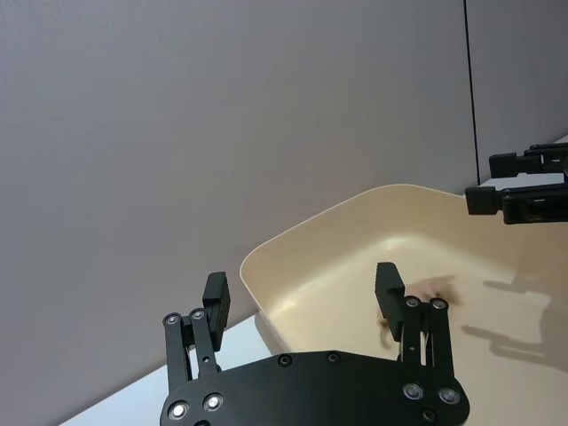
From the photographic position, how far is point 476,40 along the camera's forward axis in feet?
1.565

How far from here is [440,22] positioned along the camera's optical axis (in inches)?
17.23

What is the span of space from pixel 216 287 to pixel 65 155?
205 millimetres

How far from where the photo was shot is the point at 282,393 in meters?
0.110

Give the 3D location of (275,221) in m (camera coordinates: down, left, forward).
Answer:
(0.008, 0.009, 0.401)

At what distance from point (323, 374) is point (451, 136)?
0.484 metres

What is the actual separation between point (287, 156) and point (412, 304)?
262 mm

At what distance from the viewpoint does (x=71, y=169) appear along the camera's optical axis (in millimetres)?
290

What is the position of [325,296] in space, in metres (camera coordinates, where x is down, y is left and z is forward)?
(0.091, -0.046, 0.386)

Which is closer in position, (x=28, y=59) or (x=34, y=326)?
(x=28, y=59)

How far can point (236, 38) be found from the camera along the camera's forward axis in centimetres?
32.5

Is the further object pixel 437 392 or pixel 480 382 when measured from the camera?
pixel 480 382

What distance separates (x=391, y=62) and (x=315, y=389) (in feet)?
1.339

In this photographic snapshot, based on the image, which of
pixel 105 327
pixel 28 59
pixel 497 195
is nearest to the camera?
pixel 497 195

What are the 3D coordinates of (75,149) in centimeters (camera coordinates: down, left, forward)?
(-5.4, 17.2, 28.8)

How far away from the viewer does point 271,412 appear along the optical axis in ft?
0.344

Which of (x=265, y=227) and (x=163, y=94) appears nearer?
(x=163, y=94)

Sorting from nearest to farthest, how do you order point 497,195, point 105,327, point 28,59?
point 497,195 → point 28,59 → point 105,327

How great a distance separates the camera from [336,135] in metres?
0.410

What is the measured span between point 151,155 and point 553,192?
0.990 ft

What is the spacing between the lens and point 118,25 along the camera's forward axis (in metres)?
0.278

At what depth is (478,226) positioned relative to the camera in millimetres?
364

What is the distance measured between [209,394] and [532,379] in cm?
27.0
